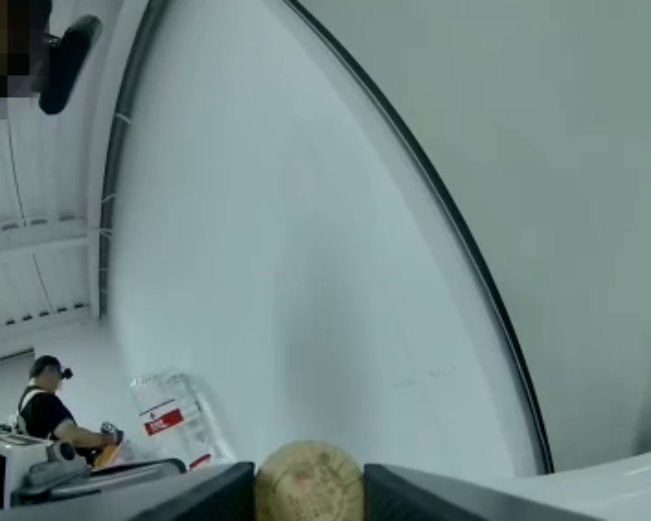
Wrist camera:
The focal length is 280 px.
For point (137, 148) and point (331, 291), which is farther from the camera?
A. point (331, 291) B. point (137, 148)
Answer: B
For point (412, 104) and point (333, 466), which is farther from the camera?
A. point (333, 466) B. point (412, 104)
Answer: B
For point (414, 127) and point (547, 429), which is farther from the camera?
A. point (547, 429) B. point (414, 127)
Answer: B
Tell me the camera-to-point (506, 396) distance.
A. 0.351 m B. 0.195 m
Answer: A
